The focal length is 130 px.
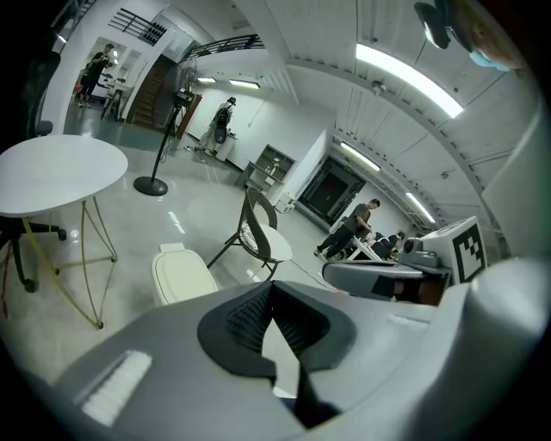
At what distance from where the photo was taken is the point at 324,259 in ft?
8.252

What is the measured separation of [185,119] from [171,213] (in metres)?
2.824

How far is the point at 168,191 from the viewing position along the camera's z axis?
4.239 ft

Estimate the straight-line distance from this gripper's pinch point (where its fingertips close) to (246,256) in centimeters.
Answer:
128.2

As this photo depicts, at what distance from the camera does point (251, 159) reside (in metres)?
3.134

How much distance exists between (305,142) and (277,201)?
1557 millimetres

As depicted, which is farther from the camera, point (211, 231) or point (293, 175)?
point (293, 175)

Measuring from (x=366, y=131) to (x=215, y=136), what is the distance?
11.303 feet

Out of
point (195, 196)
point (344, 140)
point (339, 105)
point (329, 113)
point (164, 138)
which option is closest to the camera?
point (164, 138)

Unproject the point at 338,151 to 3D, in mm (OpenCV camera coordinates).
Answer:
(2230, -2274, 3942)

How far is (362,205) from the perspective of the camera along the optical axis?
2177mm

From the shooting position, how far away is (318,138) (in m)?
2.605

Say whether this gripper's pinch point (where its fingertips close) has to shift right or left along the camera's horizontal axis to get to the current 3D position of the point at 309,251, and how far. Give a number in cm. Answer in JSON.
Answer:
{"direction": "right", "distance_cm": 68.3}

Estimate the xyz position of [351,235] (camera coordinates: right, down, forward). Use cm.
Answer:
(147.0, 35.8, 224.1)

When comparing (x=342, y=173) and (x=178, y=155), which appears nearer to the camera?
(x=178, y=155)

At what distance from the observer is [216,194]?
2.058 m

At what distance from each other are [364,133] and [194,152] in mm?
3787

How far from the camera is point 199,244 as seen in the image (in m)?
1.041

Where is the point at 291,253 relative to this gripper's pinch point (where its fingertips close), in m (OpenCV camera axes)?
(0.122, 0.227, 0.847)

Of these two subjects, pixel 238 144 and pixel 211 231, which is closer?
pixel 211 231

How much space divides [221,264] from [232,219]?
819mm

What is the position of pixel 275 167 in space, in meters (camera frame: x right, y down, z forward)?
(0.019, -1.162, 2.942)

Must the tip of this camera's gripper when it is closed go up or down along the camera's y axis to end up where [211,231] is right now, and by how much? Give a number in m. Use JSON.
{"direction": "down", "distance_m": 0.099}

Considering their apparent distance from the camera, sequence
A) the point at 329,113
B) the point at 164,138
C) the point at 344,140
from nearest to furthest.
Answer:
the point at 164,138 < the point at 329,113 < the point at 344,140

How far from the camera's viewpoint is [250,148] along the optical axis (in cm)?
311.4

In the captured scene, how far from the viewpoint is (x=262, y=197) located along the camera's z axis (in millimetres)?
1079

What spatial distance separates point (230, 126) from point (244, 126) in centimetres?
49.0
